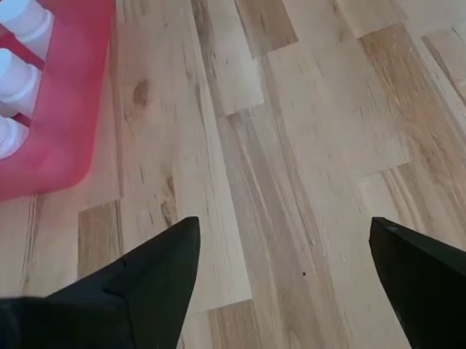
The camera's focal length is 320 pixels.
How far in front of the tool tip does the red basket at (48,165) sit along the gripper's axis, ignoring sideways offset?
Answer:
133 mm
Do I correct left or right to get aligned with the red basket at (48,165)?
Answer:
left
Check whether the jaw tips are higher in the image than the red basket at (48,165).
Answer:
no
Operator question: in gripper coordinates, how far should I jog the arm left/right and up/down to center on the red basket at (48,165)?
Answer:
173 mm to the left / 22 mm down
